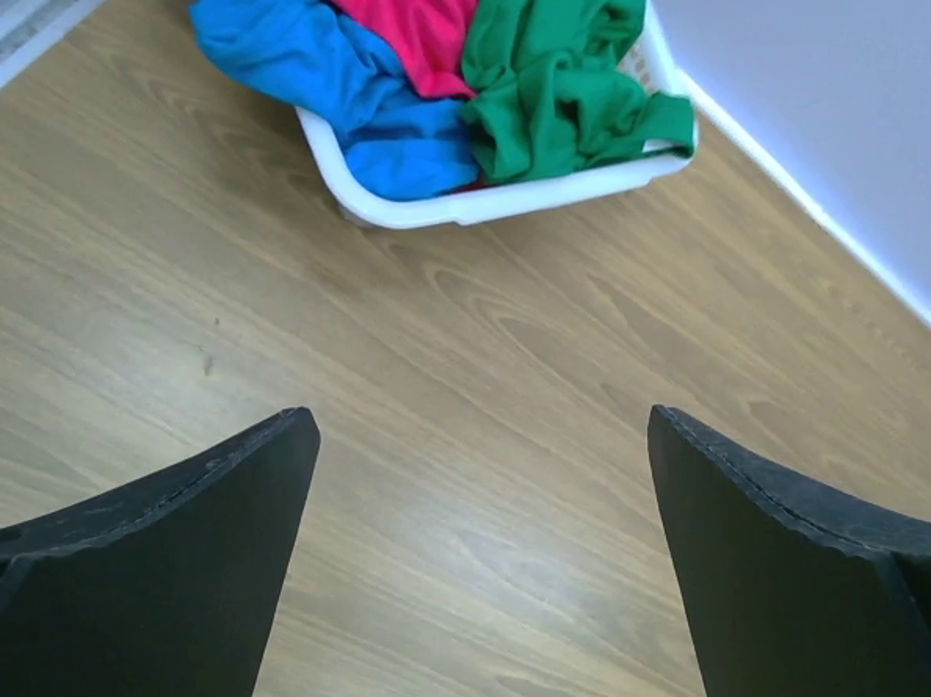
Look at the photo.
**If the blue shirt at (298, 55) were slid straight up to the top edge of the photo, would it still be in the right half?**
no

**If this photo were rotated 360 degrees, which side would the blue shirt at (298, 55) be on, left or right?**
left

